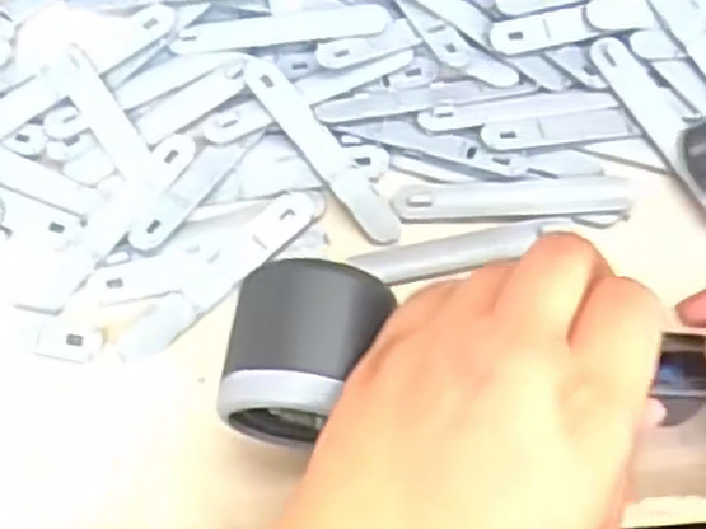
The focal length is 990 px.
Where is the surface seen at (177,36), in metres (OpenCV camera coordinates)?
(-0.075, -0.098, 0.421)

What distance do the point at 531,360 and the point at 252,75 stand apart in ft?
0.651

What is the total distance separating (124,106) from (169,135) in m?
0.024

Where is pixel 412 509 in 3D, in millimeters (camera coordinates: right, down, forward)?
(15, 64, 257)

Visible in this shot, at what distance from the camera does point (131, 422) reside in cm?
36.0

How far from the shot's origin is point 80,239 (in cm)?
38.8

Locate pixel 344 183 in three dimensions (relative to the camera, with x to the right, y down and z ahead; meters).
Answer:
(-0.004, -0.032, 0.397)

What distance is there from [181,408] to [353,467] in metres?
0.108

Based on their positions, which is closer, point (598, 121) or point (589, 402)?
point (589, 402)

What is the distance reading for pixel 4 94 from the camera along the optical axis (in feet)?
1.353

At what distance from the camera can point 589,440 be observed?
25.7 centimetres

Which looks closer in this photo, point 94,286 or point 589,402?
point 589,402

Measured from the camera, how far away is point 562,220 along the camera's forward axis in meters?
0.390

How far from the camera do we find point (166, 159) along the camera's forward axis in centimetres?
39.7

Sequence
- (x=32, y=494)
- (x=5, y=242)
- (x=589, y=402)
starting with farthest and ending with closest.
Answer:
1. (x=5, y=242)
2. (x=32, y=494)
3. (x=589, y=402)

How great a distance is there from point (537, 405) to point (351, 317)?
0.303 ft

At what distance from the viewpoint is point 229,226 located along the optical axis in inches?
15.22

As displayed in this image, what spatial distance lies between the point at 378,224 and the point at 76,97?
0.137 metres

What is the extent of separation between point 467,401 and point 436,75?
0.194 meters

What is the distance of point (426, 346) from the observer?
0.286 metres

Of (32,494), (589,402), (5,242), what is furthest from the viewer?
(5,242)

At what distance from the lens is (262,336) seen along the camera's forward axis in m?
0.332
